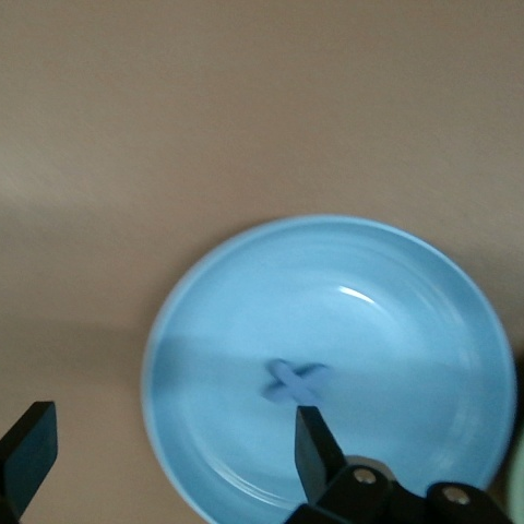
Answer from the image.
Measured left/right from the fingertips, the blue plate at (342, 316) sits 9.1 centimetres to the right.
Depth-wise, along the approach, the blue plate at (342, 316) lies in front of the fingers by 8.5 centimetres.
